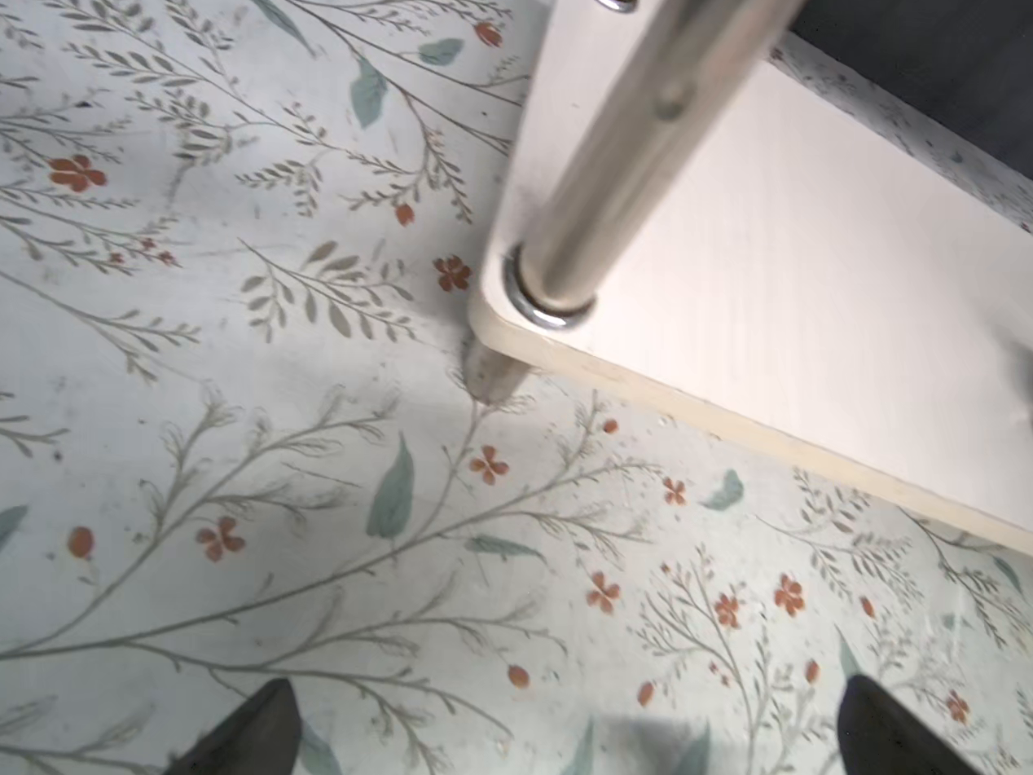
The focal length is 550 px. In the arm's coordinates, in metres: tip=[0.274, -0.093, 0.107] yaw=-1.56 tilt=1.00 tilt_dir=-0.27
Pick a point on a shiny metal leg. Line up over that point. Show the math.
Shiny metal leg: at (494, 372)
Where the gripper would land: (441, 708)
Error right in the image ~ 0.003 m
Error up in the image ~ 0.099 m
Image right, in the arm's axes = (cos(yaw), sin(yaw)) = (cos(-1.56), sin(-1.56)) = (0.011, -1.000)
Image up, in the arm's axes = (-sin(yaw), cos(yaw)) = (1.000, 0.011)
Move = error right * image right + error up * image up = 0.003 * (0.011, -1.000) + 0.099 * (1.000, 0.011) = (0.099, -0.002) m
Goal = tip + move = (0.274, -0.093) + (0.099, -0.002) = (0.373, -0.095) m
Distance to move = sqrt(0.099**2 + (-0.002)**2) = 0.099 m
Lined up to begin with (within 0.02 m)? 0.099 >= 0.02, so no
